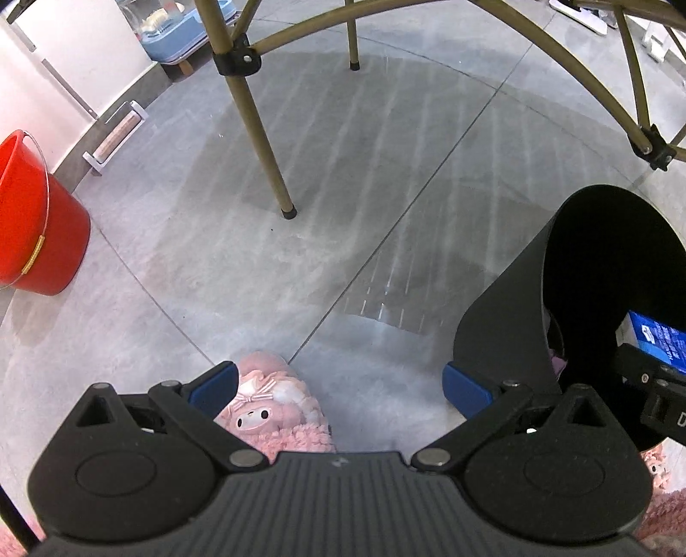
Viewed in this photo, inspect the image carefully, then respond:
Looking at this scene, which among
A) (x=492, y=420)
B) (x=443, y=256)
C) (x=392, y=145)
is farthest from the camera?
(x=392, y=145)

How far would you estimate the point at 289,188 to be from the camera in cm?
54.6

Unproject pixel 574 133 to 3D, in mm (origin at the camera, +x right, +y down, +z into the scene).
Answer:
(544, -358, 537)

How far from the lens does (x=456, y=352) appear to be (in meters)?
0.407

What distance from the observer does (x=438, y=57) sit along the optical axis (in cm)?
63.4

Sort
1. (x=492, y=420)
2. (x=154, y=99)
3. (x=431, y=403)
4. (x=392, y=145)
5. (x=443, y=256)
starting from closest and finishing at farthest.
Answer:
(x=492, y=420) → (x=431, y=403) → (x=443, y=256) → (x=392, y=145) → (x=154, y=99)

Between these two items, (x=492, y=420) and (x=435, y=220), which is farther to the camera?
(x=435, y=220)

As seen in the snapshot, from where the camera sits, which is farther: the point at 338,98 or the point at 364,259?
the point at 338,98

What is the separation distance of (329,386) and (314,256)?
0.200 m

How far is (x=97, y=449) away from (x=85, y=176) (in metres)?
0.962

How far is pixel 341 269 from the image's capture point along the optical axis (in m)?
0.492

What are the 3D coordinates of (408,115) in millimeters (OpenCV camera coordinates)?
(136, -346, 574)

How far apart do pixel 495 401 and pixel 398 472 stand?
0.143 feet

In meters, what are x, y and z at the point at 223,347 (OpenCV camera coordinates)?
(-0.186, 0.095, 0.475)

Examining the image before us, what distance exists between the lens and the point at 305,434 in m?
0.333

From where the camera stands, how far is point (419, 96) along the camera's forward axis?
59.0 cm

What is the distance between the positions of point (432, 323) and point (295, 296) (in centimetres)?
20.9

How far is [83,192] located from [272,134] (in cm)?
55.9

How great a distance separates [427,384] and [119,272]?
606mm

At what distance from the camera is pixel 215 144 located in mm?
602

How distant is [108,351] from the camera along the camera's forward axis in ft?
1.616

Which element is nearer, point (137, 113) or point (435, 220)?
point (435, 220)

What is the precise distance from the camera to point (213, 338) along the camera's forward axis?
1.576 feet
